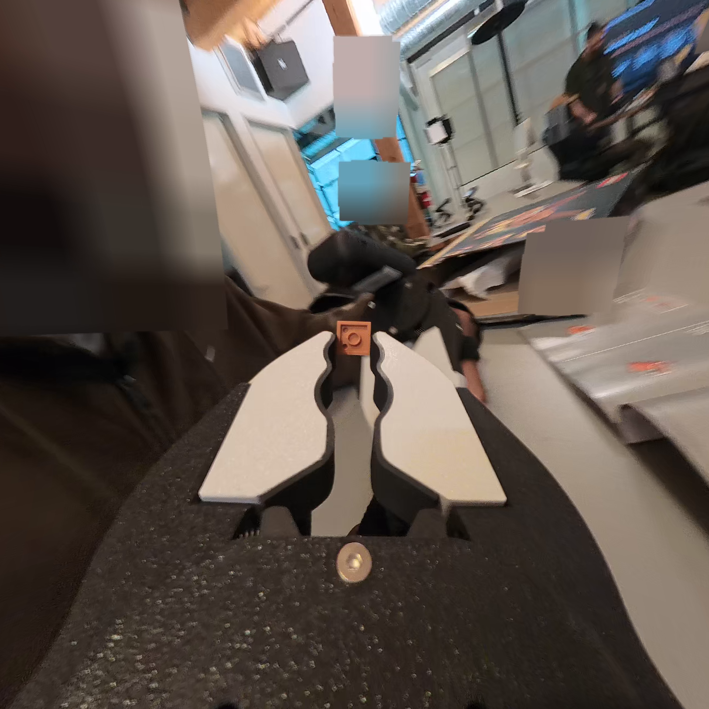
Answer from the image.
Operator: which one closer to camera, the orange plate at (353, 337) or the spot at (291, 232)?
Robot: the orange plate at (353, 337)
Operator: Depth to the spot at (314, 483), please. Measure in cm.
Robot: 7.1 cm
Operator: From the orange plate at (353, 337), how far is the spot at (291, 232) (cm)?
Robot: 344.7 cm
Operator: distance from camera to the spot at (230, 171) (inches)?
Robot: 109.0 in
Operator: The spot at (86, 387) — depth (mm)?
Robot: 216 mm
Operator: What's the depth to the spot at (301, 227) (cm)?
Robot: 356.2 cm
